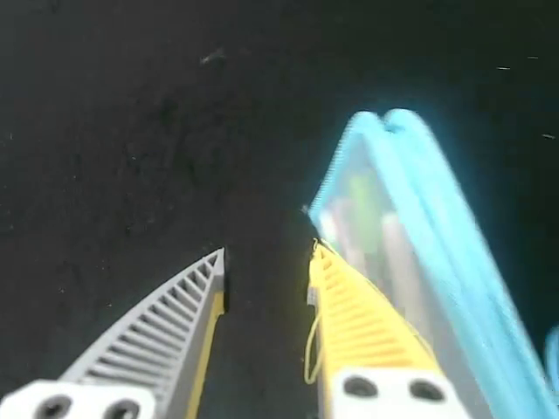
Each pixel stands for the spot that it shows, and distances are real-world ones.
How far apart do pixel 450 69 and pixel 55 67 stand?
35.7 centimetres

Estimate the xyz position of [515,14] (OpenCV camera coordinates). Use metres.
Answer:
(0.187, -0.145, 0.302)

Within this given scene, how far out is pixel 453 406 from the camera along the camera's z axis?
0.229 feet

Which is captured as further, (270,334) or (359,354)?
(270,334)

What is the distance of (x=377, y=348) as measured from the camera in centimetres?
8.7

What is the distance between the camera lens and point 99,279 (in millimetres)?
297

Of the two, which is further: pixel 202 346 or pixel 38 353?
pixel 38 353

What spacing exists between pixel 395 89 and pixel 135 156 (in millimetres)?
213

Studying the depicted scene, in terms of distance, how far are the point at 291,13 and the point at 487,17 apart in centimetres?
15.7

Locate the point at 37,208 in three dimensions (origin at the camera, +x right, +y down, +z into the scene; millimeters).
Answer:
(-195, 3, 335)

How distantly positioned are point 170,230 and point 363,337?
22.9 centimetres

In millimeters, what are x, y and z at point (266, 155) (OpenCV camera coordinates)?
(-2, -37, 305)

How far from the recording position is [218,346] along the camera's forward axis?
262mm

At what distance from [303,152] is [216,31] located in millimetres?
151

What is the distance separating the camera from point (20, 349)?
294mm

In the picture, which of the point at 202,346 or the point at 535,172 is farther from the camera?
the point at 535,172

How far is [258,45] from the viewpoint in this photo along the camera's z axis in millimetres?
344

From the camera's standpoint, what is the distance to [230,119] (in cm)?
32.4

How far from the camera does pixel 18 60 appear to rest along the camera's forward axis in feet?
1.331

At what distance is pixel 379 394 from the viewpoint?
72mm

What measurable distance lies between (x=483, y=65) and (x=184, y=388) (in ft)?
1.003
